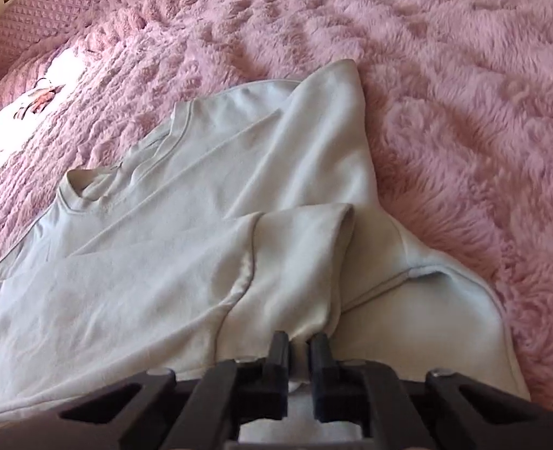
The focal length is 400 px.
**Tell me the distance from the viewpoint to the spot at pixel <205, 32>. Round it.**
27 inches

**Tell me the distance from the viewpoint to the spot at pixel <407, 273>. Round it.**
7 inches

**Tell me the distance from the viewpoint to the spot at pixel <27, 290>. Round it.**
13 inches

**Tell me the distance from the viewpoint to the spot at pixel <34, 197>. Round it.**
20 inches

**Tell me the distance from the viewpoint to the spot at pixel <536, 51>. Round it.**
9 inches

